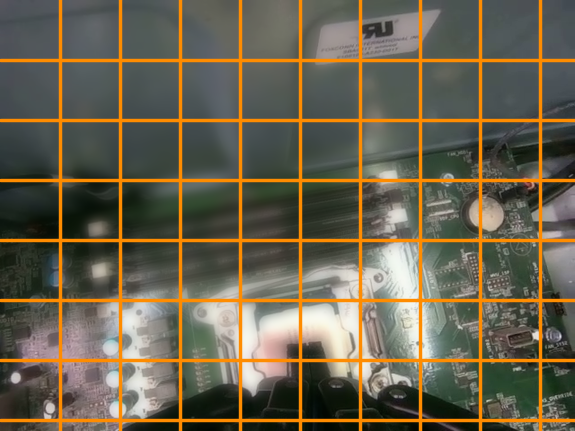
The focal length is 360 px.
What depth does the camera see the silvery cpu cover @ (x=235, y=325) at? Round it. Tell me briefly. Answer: 18 centimetres or so.
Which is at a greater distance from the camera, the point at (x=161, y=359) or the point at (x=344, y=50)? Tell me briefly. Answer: The point at (x=161, y=359) lies farther out.
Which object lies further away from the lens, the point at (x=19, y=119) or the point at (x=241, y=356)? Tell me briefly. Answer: It's the point at (x=241, y=356).
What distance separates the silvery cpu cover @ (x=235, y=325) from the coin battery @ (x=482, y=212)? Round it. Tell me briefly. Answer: Looks like 15 centimetres.
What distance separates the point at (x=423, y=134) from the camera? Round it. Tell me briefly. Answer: Looks like 18 centimetres.
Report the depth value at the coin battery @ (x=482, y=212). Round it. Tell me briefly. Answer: About 19 centimetres from the camera.
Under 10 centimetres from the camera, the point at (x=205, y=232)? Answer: no
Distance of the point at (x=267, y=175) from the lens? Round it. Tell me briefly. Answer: Depth: 19 centimetres.
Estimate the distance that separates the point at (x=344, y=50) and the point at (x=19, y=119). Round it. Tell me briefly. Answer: ~9 centimetres
